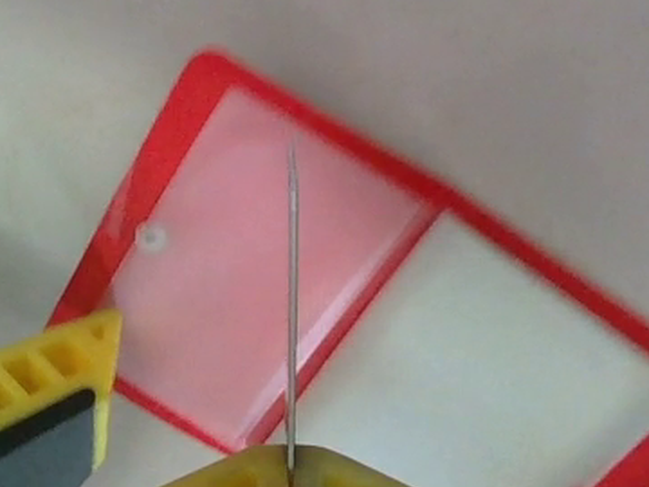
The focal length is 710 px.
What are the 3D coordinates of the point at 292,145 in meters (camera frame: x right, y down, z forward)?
(-0.009, -0.028, 0.198)

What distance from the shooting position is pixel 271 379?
214 mm

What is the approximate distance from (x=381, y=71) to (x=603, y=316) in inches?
3.38

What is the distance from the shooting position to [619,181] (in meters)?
0.18

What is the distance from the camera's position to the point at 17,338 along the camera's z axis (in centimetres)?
23.5

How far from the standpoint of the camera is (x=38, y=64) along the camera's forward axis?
0.702 ft

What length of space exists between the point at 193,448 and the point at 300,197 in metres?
0.09

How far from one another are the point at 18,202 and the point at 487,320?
0.15 meters

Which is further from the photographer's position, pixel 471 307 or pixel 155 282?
pixel 155 282

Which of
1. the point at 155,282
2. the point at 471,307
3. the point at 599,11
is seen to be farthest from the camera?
the point at 155,282

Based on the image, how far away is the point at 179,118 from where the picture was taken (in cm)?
20.5

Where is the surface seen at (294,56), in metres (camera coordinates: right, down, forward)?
(-0.008, -0.051, 0.194)

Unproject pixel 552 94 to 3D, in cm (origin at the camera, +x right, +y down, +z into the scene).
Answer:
(5.7, -3.7, 18.0)

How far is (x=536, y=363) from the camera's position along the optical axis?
193mm

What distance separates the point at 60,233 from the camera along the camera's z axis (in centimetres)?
22.3

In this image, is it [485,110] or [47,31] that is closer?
[485,110]

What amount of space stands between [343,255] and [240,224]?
0.03 metres

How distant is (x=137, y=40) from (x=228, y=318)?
87 mm

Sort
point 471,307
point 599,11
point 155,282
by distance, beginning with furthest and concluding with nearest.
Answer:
point 155,282 > point 471,307 > point 599,11

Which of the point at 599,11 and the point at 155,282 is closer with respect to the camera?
the point at 599,11

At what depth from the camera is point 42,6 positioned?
0.21m

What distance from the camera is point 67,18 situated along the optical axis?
8.21 inches

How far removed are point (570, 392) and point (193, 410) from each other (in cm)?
11.1
